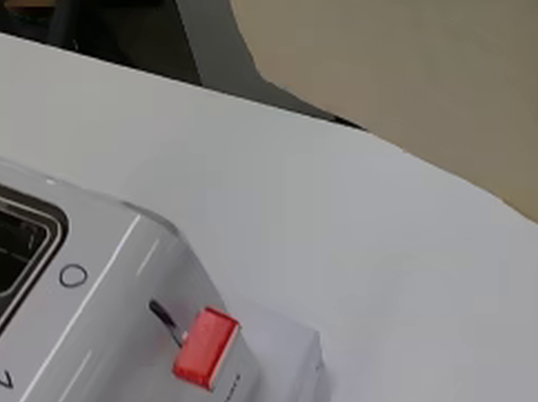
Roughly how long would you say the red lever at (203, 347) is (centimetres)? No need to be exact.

4 centimetres.

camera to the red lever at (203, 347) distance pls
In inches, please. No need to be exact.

13 inches.

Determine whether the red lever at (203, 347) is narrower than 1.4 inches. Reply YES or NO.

YES.

